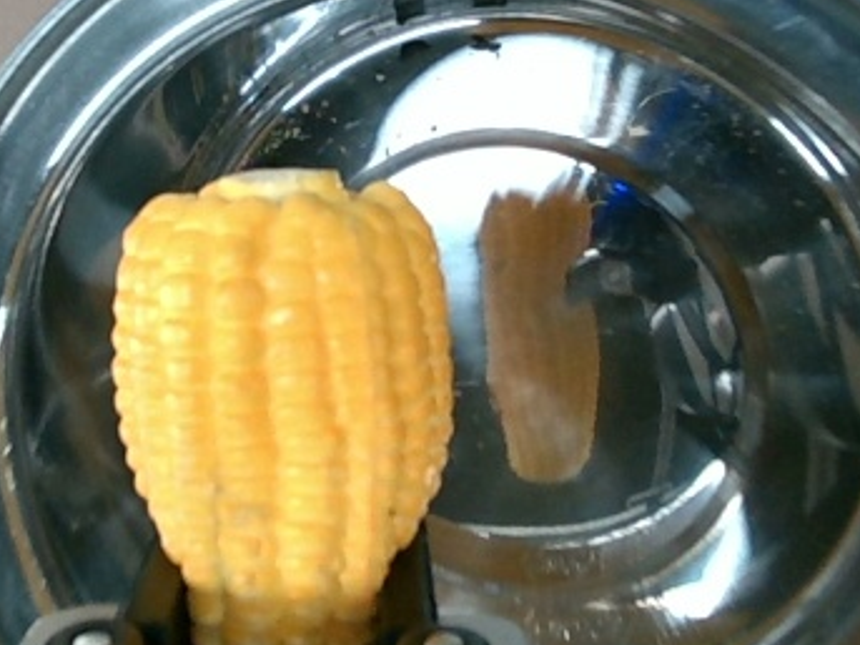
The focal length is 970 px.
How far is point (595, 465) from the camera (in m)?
0.27
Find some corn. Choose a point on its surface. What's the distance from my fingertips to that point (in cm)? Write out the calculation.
Where the fingertips would meet: at (298, 573), depth: about 16.4 cm
Corn: at (282, 335), depth: about 12.5 cm
Forward = object depth - fingertip depth = 12.5 - 16.4 = -3.9 cm
Right of the fingertips: about 0.0 cm
Down from the fingertips: about -4.5 cm
Straight-line distance = sqrt(forward^2 + right^2 + down^2) = sqrt((-3.9)^2 + 0.0^2 + (-4.5)^2) = 6.0 cm
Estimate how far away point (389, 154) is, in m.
0.25
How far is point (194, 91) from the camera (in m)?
0.21
